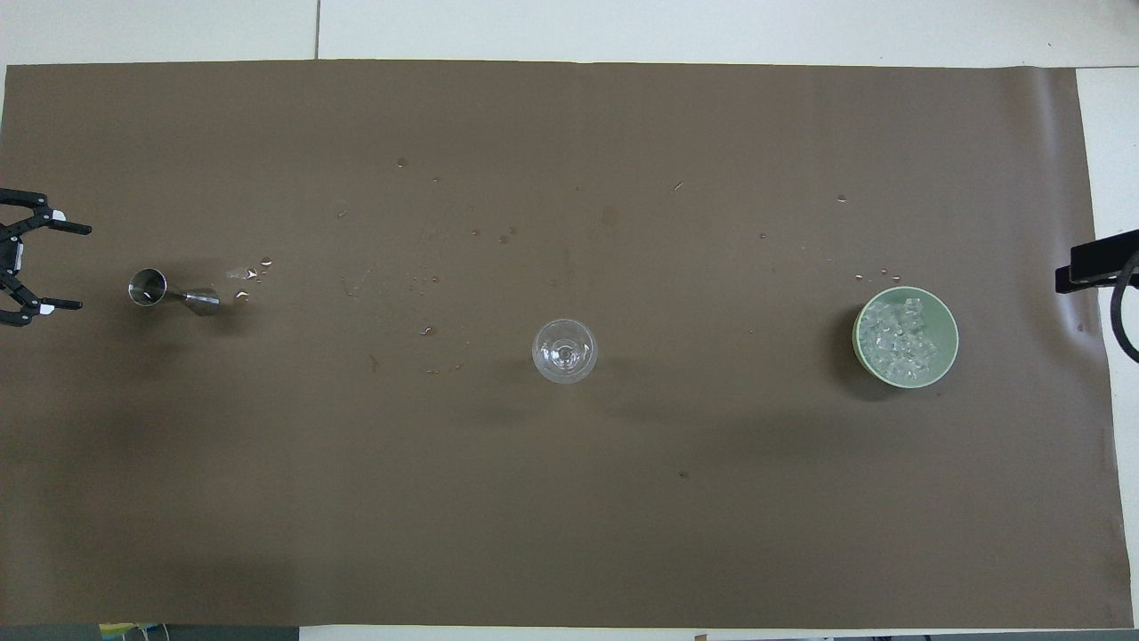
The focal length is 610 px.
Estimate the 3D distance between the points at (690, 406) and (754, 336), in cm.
13.1
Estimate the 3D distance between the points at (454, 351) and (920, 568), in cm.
69.6
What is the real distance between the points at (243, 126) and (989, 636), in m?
1.254
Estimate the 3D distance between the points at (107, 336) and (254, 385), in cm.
22.1
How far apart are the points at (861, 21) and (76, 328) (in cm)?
121.7
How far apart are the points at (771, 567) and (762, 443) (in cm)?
16.3
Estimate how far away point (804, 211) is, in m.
0.878
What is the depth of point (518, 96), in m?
0.892
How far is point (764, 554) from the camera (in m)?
0.822
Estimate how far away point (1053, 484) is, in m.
0.838
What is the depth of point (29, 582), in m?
0.810
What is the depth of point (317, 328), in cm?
85.0
